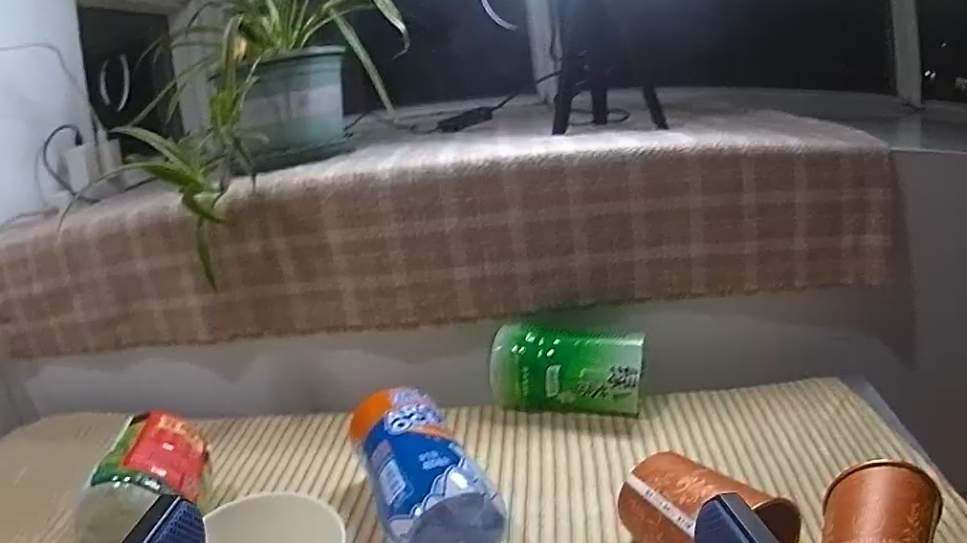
How far into the scene is the green can at pixel (564,371), counting from the camera? Round it.
Answer:
Close to 43 cm.
The green can at pixel (564,371) — how wide is it in reality? Round it.
Answer:
Probably around 6 cm.
what is distance between the striped cloth at pixel (500,220) and the green can at pixel (564,371)
Round it.
Answer:
Roughly 13 cm.
